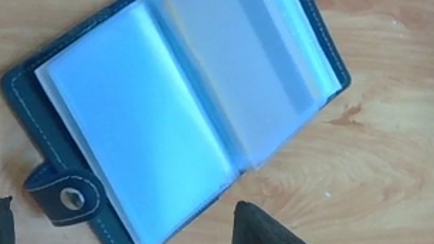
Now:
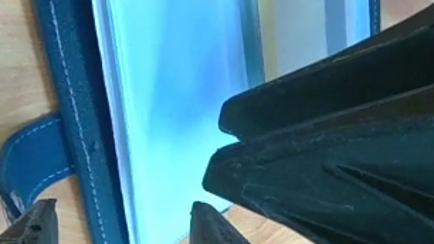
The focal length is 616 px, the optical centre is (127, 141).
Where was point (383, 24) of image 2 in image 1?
[334, 24]
